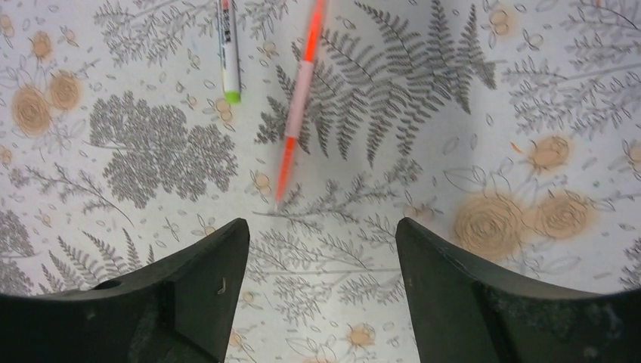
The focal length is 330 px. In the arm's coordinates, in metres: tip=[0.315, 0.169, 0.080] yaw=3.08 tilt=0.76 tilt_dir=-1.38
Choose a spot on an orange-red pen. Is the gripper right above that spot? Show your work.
Orange-red pen: at (305, 66)
Spot straight below the gripper: (349, 195)
Gap right in the picture ≈ -0.028 m
Gap up in the picture ≈ 0.086 m
Picture right, in the arm's axes = (cos(yaw), sin(yaw)) = (cos(3.08), sin(3.08)) = (-0.998, 0.062)
Picture up, in the arm's axes = (-sin(yaw), cos(yaw)) = (-0.062, -0.998)
Move = gap right × picture right + gap up × picture up = -0.028 × (-0.998, 0.062) + 0.086 × (-0.062, -0.998) = (0.023, -0.088) m
Goal = tip + move = (0.315, 0.169) + (0.023, -0.088) = (0.338, 0.081) m
Distance to move = √(0.023² + (-0.088)²) = 0.091 m
Lined up (within 0.02 m)? 0.091 ≥ 0.02, so no
